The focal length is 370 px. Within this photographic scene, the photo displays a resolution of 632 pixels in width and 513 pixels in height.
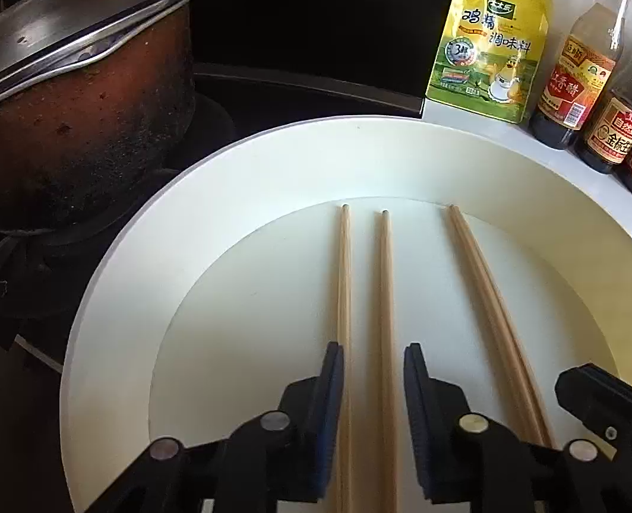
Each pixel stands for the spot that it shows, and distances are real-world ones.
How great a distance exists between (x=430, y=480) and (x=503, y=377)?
0.119 meters

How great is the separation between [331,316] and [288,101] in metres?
0.269

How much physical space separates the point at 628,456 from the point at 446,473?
2.30 inches

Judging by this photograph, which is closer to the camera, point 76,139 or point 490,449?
point 490,449

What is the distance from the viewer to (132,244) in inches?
5.45

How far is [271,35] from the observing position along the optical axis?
355 mm

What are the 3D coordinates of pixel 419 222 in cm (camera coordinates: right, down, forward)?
(6.4, -2.1, 22.1)

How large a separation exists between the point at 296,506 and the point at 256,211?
0.152m

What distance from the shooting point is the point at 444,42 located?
34.6 cm

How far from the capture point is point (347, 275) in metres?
0.192

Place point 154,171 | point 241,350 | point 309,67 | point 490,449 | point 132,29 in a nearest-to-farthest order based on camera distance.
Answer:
point 490,449
point 132,29
point 241,350
point 154,171
point 309,67

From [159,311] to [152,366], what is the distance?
0.088 ft

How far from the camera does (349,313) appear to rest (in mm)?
179

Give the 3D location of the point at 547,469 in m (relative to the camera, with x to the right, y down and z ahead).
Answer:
(0.050, 0.049, 0.059)

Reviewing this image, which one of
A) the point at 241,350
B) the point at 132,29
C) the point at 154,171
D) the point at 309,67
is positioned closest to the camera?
the point at 132,29

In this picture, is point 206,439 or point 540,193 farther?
point 540,193

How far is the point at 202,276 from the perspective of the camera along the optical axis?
0.191 metres

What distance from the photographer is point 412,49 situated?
32.5 cm

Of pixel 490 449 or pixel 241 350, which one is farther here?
pixel 241 350

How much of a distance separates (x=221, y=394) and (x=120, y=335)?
0.052 m

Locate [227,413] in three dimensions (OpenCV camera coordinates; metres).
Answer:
(-0.041, 0.069, 0.148)

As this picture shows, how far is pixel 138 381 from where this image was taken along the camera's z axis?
142 mm

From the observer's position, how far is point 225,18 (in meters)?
0.348
